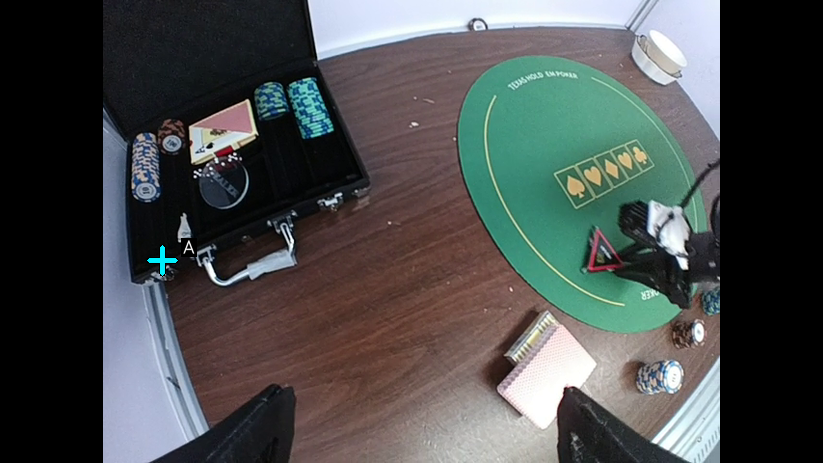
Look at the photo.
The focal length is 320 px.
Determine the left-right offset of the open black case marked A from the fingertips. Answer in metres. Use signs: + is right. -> -0.278
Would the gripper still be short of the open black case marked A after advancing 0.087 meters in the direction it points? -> Yes.
